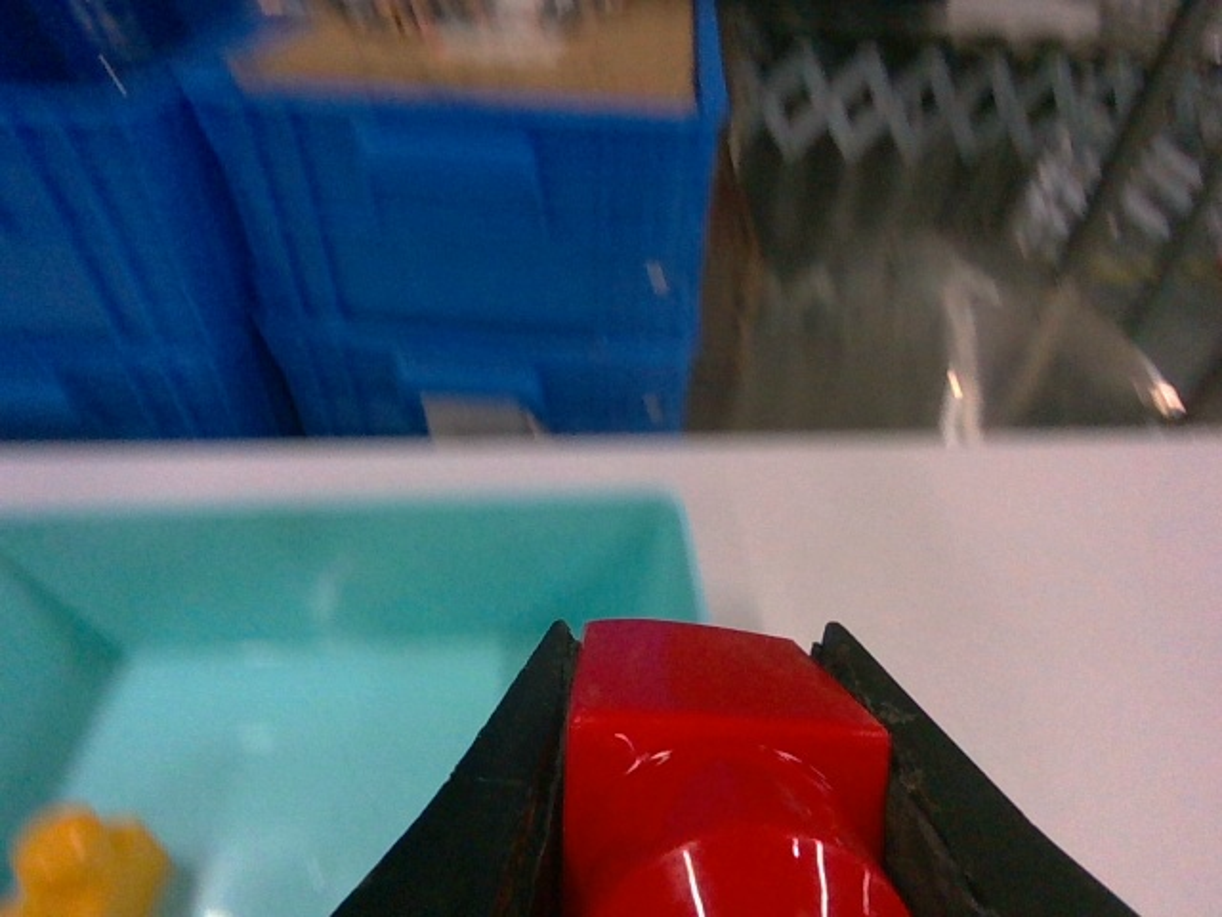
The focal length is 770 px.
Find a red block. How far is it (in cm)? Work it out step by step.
Pixel: (716, 765)
Edge pixels: (566, 767), (888, 767)
Span in the image = 888 - 566 = 322 px
True span ≈ 3.1 cm
Depth = focal length * true span / span in the image = 770 * 3.1 / 322 = 7.4 cm
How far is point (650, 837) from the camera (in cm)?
6.7
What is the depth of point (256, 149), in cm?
45.6
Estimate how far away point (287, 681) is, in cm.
37.8
